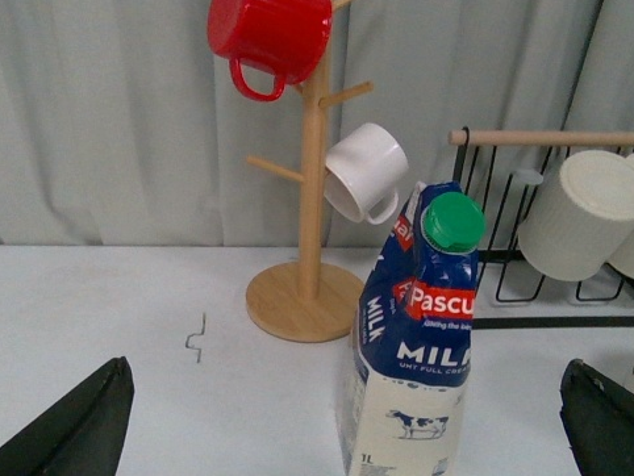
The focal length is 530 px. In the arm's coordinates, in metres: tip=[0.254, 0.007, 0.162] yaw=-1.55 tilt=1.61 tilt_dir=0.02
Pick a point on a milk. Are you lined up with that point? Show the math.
Milk: pixel (414, 338)
Going straight down, the gripper lands: below the picture
Gap right in the picture ≈ 0.062 m
Gap up in the picture ≈ 0.145 m
Picture right, in the arm's axes = (cos(yaw), sin(yaw)) = (cos(-1.55), sin(-1.55)) = (0.021, -1.000)
Picture up, in the arm's axes = (-sin(yaw), cos(yaw)) = (1.000, 0.021)
Move = gap right × picture right + gap up × picture up = 0.062 × (0.021, -1.000) + 0.145 × (1.000, 0.021) = (0.146, -0.059) m
New position = tip + move = (0.254, 0.007) + (0.146, -0.059) = (0.400, -0.052) m
Distance to move = √(0.146² + (-0.059)²) = 0.157 m
Lined up (within 0.02 m)? 0.157 ≥ 0.02, so no
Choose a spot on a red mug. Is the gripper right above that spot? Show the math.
Red mug: pixel (270, 15)
Going straight down, the gripper lands: below the picture
Gap right in the picture ≈ -0.022 m
Gap up in the picture ≈ 0.308 m
Picture right, in the arm's axes = (cos(yaw), sin(yaw)) = (cos(-1.55), sin(-1.55)) = (0.021, -1.000)
Picture up, in the arm's axes = (-sin(yaw), cos(yaw)) = (1.000, 0.021)
Move = gap right × picture right + gap up × picture up = -0.022 × (0.021, -1.000) + 0.308 × (1.000, 0.021) = (0.308, 0.028) m
New position = tip + move = (0.254, 0.007) + (0.308, 0.028) = (0.562, 0.035) m
Distance to move = √(0.308² + 0.028²) = 0.309 m
Lined up (within 0.02 m)? 0.309 ≥ 0.02, so no
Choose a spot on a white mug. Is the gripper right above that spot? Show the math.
White mug: pixel (367, 168)
Going straight down, the gripper lands: below the picture
Gap right in the picture ≈ 0.065 m
Gap up in the picture ≈ 0.365 m
Picture right, in the arm's axes = (cos(yaw), sin(yaw)) = (cos(-1.55), sin(-1.55)) = (0.021, -1.000)
Picture up, in the arm's axes = (-sin(yaw), cos(yaw)) = (1.000, 0.021)
Move = gap right × picture right + gap up × picture up = 0.065 × (0.021, -1.000) + 0.365 × (1.000, 0.021) = (0.366, -0.057) m
New position = tip + move = (0.254, 0.007) + (0.366, -0.057) = (0.620, -0.050) m
Distance to move = √(0.366² + (-0.057)²) = 0.370 m
Lined up (within 0.02 m)? 0.370 ≥ 0.02, so no
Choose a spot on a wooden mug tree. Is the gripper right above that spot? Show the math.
Wooden mug tree: pixel (315, 232)
Going straight down, the gripper lands: below the picture
Gap right in the picture ≈ 0.021 m
Gap up in the picture ≈ 0.358 m
Picture right, in the arm's axes = (cos(yaw), sin(yaw)) = (cos(-1.55), sin(-1.55)) = (0.021, -1.000)
Picture up, in the arm's axes = (-sin(yaw), cos(yaw)) = (1.000, 0.021)
Move = gap right × picture right + gap up × picture up = 0.021 × (0.021, -1.000) + 0.358 × (1.000, 0.021) = (0.358, -0.013) m
New position = tip + move = (0.254, 0.007) + (0.358, -0.013) = (0.612, -0.006) m
Distance to move = √(0.358² + (-0.013)²) = 0.358 m
Lined up (within 0.02 m)? 0.358 ≥ 0.02, so no
